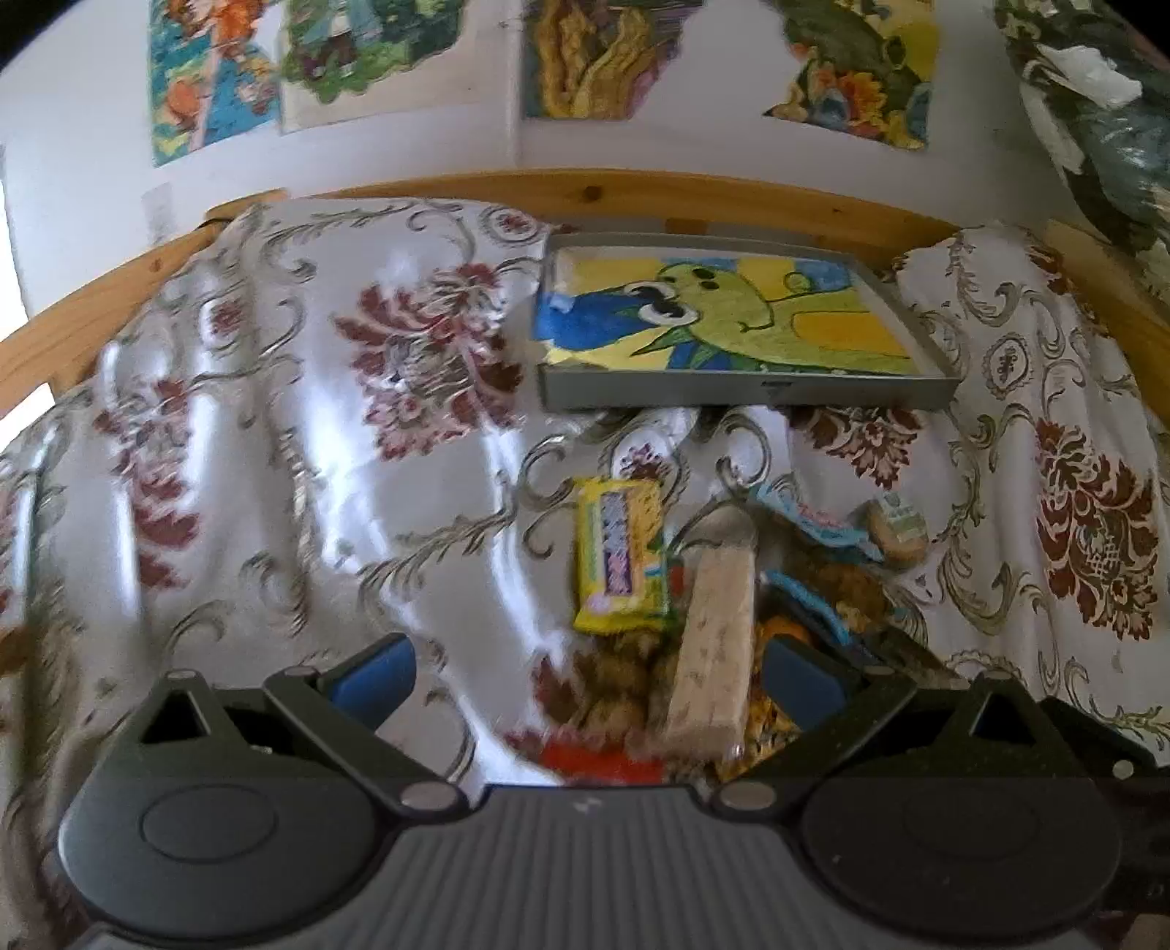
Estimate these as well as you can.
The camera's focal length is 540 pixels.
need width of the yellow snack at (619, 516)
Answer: 5.2cm or so.
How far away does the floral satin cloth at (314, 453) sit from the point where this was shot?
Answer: Its depth is about 29.7cm.
